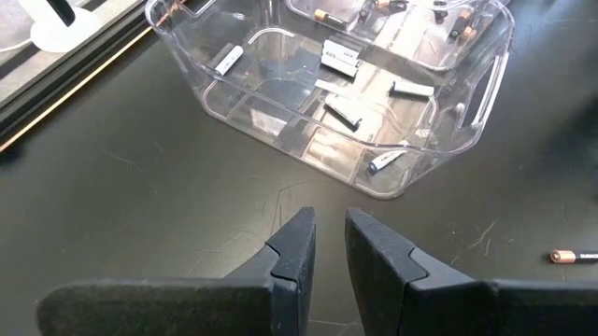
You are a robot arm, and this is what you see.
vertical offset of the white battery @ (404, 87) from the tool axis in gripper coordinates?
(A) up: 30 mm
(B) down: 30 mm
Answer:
A
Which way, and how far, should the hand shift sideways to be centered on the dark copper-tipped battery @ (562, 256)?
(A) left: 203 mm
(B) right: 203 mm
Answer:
B
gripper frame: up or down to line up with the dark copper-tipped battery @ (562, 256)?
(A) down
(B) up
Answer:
A
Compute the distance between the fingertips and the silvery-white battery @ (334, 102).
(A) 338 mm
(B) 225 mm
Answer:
B
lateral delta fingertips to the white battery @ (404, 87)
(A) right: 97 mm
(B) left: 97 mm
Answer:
A
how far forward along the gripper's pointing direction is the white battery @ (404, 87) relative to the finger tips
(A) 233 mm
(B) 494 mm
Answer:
A
